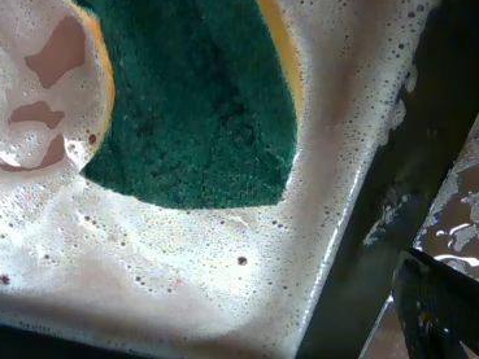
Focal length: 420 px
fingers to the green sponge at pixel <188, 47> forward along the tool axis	4.3 centimeters
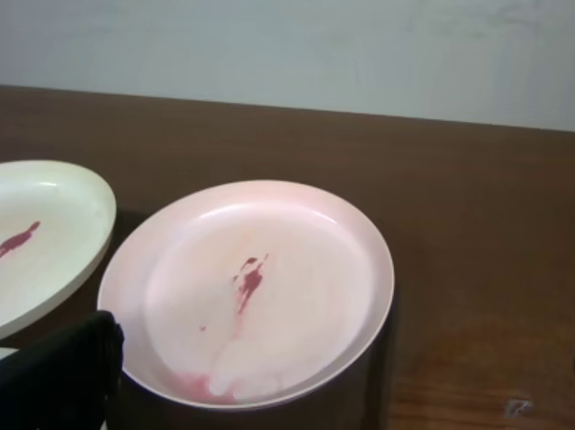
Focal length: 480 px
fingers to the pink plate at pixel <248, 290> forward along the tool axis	18.7 centimeters
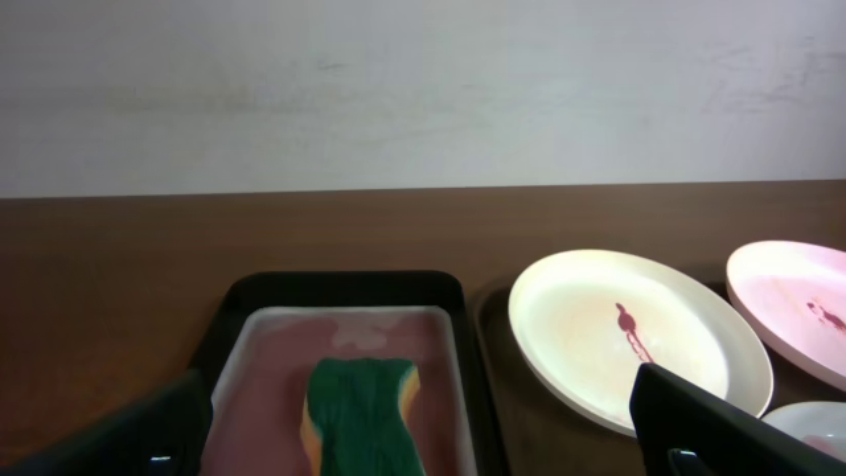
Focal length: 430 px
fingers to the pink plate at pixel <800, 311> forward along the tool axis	23.8 centimeters
